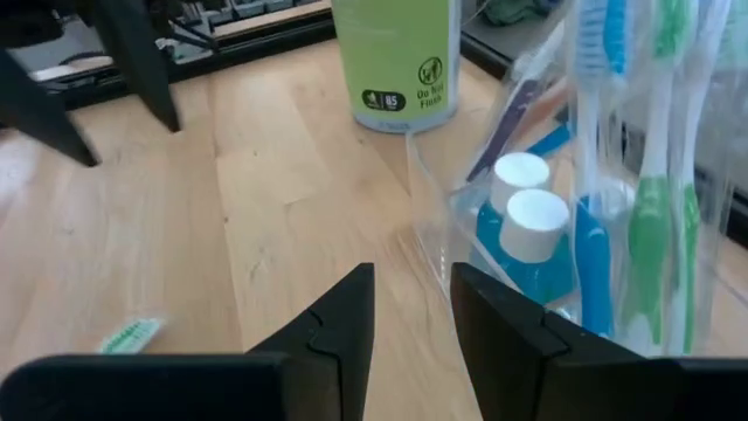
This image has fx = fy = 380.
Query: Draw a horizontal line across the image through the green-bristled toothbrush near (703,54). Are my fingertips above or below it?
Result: below
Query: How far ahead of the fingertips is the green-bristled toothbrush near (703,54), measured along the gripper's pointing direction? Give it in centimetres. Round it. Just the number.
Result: 2
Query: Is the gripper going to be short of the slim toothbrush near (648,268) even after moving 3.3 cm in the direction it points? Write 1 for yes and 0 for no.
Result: 0
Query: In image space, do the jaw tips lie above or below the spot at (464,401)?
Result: above
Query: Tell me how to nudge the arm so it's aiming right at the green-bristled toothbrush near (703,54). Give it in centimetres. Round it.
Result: 8 to the right / 6 up
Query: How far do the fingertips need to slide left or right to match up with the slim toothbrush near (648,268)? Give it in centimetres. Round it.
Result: 8 to the right
